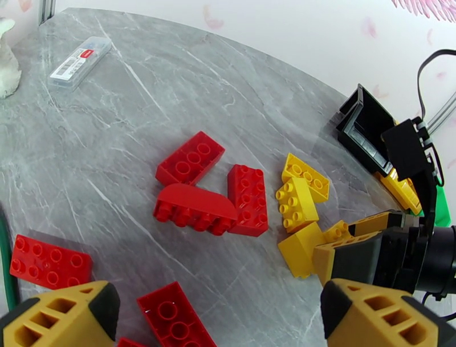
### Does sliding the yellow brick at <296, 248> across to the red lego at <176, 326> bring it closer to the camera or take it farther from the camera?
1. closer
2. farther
1

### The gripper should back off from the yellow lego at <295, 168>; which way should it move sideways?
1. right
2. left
2

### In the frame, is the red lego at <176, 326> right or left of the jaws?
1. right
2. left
2

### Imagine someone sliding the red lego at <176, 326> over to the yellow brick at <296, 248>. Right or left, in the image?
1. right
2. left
1

